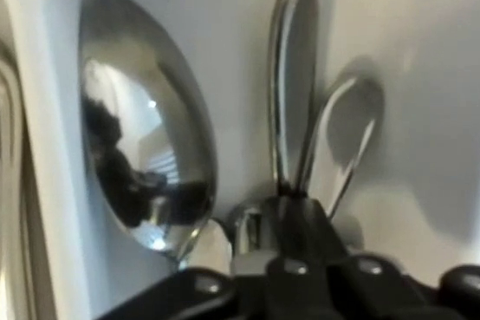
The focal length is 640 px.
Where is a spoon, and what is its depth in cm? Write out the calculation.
Pixel: (147, 127)
Edges: (86, 138), (206, 114)
Span in pixels = √((206 − 86)² + (138 − 114)²) = 122 px
Physical span ≈ 3.1 cm
Depth = focal length × physical span ÷ span in pixels = 640 × 3.1 ÷ 122 = 16.3 cm
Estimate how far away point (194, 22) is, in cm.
15.6
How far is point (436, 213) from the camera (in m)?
0.18
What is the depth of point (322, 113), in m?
0.16
